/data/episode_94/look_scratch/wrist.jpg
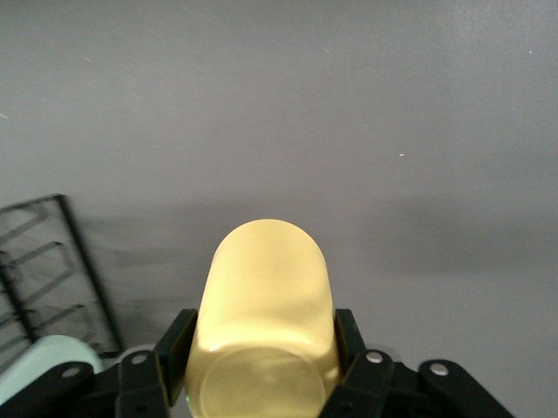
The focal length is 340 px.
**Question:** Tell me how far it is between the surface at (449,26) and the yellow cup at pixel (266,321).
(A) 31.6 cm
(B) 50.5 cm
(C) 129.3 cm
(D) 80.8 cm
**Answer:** (A) 31.6 cm

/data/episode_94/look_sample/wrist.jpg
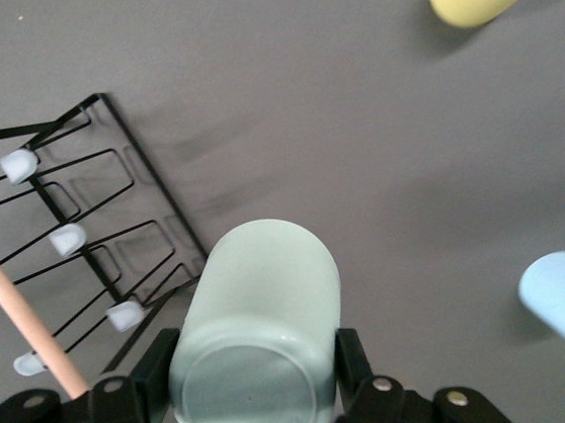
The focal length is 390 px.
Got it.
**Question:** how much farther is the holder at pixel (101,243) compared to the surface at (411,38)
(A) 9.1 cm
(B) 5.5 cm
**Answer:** (A) 9.1 cm

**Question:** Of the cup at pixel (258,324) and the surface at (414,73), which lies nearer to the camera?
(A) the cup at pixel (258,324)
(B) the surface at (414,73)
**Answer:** (A) the cup at pixel (258,324)

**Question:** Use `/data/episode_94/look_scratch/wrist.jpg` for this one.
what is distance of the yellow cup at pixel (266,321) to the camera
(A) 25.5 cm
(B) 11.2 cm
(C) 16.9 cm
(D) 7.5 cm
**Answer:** (B) 11.2 cm

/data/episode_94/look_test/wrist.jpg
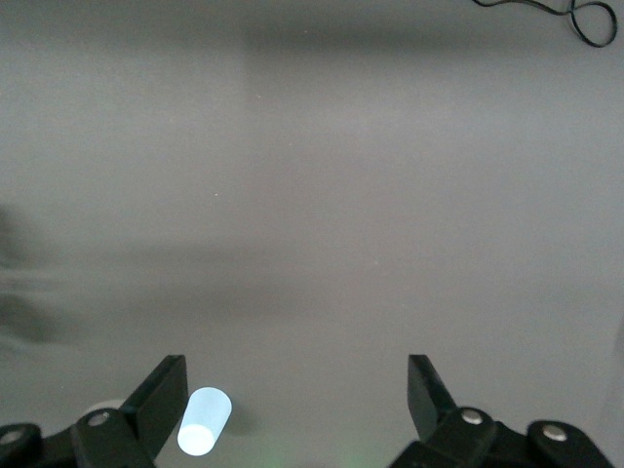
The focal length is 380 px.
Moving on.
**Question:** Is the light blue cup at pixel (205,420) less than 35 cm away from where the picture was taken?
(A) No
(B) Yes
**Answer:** (A) No

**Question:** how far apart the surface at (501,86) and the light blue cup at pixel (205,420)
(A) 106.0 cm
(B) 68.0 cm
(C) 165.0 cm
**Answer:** (B) 68.0 cm

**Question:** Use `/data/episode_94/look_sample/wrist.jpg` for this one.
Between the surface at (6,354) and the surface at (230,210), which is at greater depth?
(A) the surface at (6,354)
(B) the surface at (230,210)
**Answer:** (A) the surface at (6,354)

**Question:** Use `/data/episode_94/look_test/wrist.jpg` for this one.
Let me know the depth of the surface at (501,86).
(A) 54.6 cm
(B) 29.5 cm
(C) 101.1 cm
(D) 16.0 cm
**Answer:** (A) 54.6 cm

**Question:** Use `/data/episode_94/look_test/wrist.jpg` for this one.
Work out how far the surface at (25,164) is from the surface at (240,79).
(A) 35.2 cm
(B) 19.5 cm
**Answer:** (A) 35.2 cm

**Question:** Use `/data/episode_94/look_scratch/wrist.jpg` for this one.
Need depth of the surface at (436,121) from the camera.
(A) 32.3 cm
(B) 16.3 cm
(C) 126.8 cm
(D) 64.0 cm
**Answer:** (A) 32.3 cm

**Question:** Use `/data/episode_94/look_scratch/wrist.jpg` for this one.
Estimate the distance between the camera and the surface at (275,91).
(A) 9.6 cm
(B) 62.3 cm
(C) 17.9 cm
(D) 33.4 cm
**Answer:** (D) 33.4 cm

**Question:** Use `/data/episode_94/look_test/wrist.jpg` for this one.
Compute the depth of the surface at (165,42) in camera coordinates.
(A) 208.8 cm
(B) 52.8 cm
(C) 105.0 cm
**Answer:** (B) 52.8 cm

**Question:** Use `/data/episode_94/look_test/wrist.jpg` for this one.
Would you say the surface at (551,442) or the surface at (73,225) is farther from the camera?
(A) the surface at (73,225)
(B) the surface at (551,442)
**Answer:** (A) the surface at (73,225)

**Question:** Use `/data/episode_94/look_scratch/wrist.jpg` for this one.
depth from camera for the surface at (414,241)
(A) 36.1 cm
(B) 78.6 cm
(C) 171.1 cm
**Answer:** (A) 36.1 cm

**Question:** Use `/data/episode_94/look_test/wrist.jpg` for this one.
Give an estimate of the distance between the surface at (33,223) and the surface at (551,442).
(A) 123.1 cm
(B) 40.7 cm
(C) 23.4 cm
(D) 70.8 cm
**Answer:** (D) 70.8 cm

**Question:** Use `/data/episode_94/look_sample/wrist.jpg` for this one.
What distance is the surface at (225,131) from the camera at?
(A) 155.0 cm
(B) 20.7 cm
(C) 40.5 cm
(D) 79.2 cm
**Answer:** (C) 40.5 cm

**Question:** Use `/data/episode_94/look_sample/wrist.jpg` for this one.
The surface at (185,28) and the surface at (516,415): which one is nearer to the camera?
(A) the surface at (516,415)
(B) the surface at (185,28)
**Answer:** (B) the surface at (185,28)

